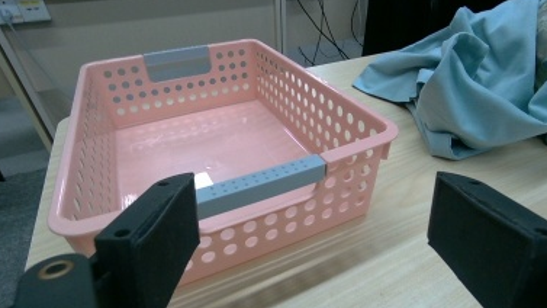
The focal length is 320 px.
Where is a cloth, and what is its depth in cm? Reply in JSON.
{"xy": [460, 76], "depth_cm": 29.4}
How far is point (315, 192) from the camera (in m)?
0.21
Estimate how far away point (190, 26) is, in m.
1.49
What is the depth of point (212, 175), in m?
0.32
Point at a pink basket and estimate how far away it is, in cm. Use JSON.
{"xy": [215, 111], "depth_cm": 43.3}
